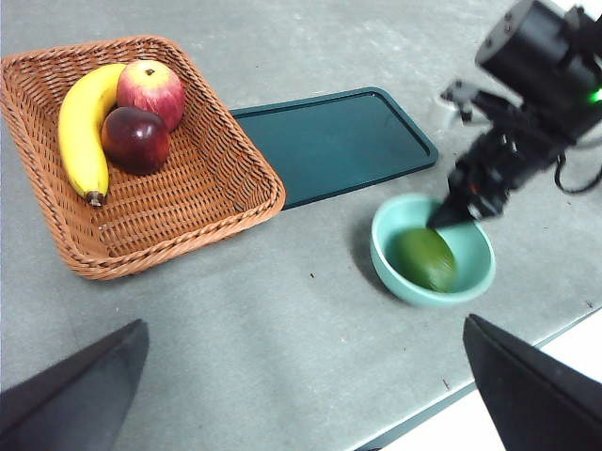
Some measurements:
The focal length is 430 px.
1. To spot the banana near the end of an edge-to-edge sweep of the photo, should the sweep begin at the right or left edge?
right
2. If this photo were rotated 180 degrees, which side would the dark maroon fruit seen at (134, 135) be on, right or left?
right
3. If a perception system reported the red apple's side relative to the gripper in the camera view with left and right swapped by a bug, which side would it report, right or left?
right
